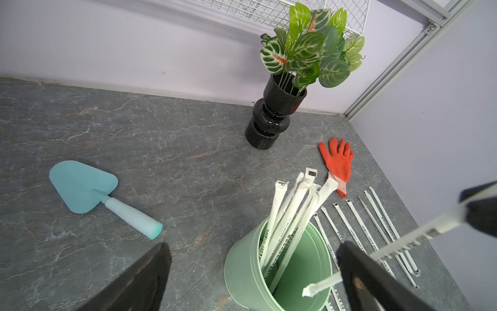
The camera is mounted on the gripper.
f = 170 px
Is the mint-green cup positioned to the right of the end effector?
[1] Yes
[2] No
1
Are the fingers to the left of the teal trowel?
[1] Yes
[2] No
2
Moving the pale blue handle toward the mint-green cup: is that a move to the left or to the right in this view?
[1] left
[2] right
2
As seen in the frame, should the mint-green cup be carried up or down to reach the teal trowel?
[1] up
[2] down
1
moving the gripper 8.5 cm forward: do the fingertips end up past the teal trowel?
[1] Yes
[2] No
2
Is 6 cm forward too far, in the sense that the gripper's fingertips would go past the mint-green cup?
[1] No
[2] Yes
1
